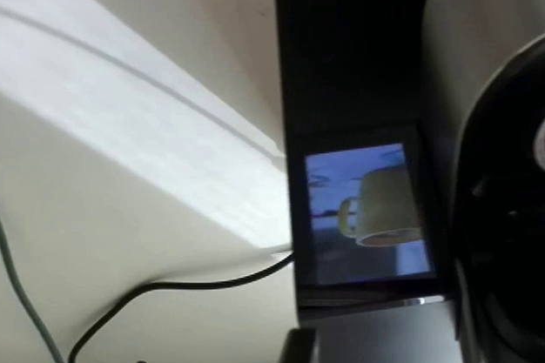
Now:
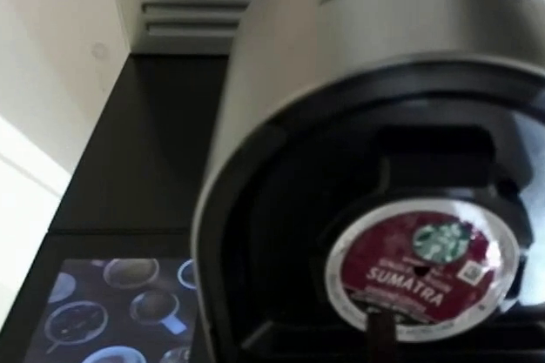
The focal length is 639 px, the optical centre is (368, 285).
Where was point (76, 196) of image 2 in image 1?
[295, 109]
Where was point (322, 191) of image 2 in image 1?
[535, 88]
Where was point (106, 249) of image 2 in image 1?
[331, 145]
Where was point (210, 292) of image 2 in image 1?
[461, 158]
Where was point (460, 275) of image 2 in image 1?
out of view
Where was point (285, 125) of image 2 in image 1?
[528, 54]
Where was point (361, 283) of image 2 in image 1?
out of view
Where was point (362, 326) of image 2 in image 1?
out of view
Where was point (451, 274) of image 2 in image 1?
out of view
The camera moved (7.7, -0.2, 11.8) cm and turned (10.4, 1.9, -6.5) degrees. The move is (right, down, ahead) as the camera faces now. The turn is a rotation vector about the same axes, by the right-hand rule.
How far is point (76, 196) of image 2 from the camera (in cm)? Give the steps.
Same point in image 1: (295, 109)
Lens distortion: small
With the camera's turn undone = (295, 109) rotated by (-10.4, -1.9, 6.5) degrees = (290, 220)
Disparity in x = 290 - 76 = 214 px
Pixels from centre = 290 - 368 = -78 px
Depth = (focal length * move right - pixels from centre * move ahead) / disparity = (639 * 7.7 - (-78) * 11.8) / 214 = (4920.3 - (-920.4)) / 214 = 5840.7 / 214 = 27.3 cm
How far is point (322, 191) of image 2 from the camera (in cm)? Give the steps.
Same point in image 1: (535, 88)
Lens distortion: small
With the camera's turn undone = (535, 88) rotated by (-10.4, -1.9, 6.5) degrees = (521, 228)
Disparity in x = 521 - 322 = 199 px
Pixels from centre = 521 - 368 = 153 px
Depth = (focal length * move right - pixels from centre * move ahead) / disparity = (639 * 7.7 - 153 * 11.8) / 199 = (4920.3 - 1805.4) / 199 = 3114.9 / 199 = 15.7 cm
